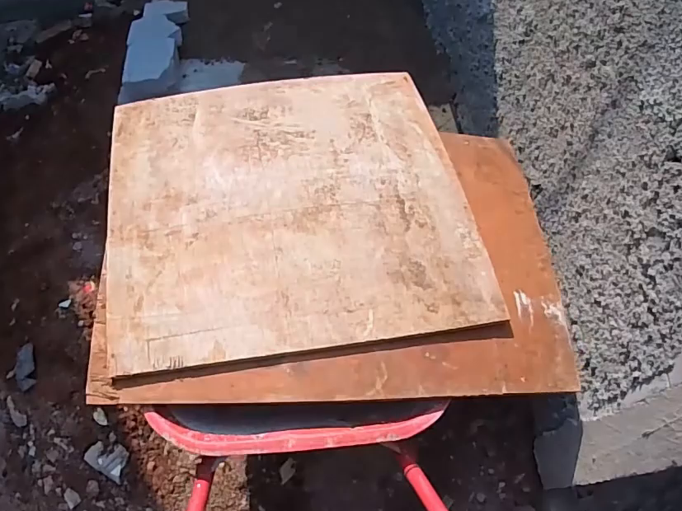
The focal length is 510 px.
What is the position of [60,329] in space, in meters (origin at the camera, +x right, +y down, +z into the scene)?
(-0.903, 0.214, 1.446)

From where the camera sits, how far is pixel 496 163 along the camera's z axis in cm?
125.5

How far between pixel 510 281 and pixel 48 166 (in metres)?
1.871

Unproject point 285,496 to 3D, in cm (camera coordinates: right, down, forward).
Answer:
(-14.6, 67.5, 130.2)

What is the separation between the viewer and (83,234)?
5.524 ft

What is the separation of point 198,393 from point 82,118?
1735mm

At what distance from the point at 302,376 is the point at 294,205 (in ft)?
1.240

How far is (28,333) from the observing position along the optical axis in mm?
1444

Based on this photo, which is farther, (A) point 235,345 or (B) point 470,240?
(B) point 470,240

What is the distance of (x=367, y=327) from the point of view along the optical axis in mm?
963

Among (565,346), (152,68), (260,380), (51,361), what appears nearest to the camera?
(260,380)

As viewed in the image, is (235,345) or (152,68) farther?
(152,68)

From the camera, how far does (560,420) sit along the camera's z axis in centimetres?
115.2

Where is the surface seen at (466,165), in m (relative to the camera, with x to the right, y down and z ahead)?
(0.317, -0.232, 1.237)

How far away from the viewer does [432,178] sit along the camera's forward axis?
3.843 feet

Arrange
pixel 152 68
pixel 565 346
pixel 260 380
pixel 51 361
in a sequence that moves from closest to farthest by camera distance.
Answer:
pixel 260 380, pixel 565 346, pixel 51 361, pixel 152 68

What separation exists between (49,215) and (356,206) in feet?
4.459

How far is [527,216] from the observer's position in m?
1.190

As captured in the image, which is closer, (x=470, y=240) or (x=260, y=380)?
(x=260, y=380)

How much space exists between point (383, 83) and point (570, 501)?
1247mm

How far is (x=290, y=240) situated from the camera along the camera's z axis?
3.455 feet

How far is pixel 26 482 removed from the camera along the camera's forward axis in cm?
124.2

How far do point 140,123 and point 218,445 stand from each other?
2.745 feet
